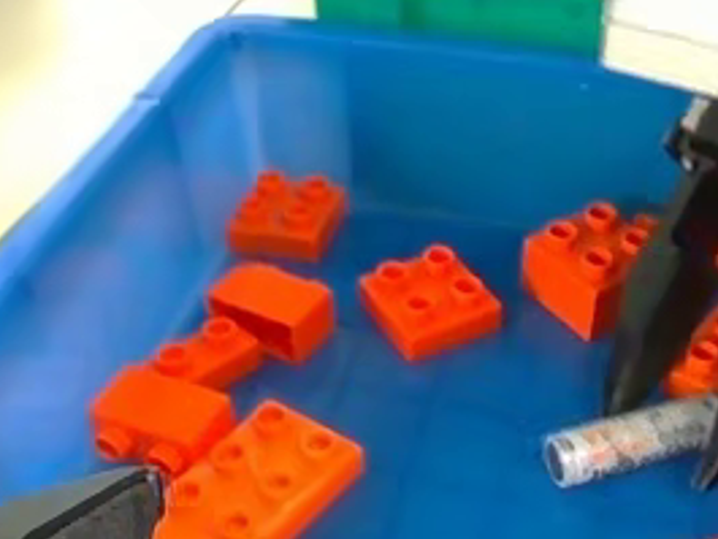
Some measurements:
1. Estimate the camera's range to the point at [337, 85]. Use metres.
0.33 metres
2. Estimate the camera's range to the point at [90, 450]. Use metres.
0.26 metres
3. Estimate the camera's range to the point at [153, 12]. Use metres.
0.50 metres
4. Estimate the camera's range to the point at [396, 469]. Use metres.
0.26 metres
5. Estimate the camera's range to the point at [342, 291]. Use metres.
0.31 metres
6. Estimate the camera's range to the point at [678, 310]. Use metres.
0.26 metres
